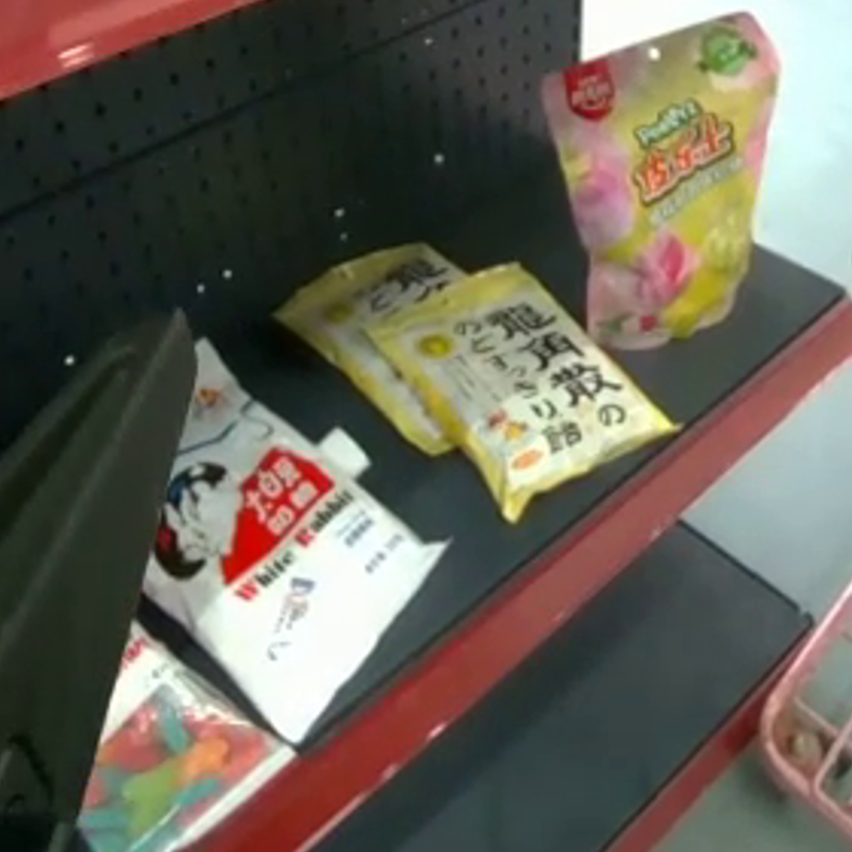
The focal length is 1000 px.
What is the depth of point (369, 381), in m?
0.658
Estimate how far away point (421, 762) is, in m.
0.871
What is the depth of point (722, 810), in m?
0.925
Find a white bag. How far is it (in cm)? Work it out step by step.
Pixel: (290, 564)
Endpoints: (179, 622), (325, 454)
Size in pixels = √((325 - 179)² + (622 - 454)²) = 223 px
Real size ≈ 11.9 cm
Distance = focal length · real size / size in pixels = 1000 · 11.9 / 223 = 53.4 cm
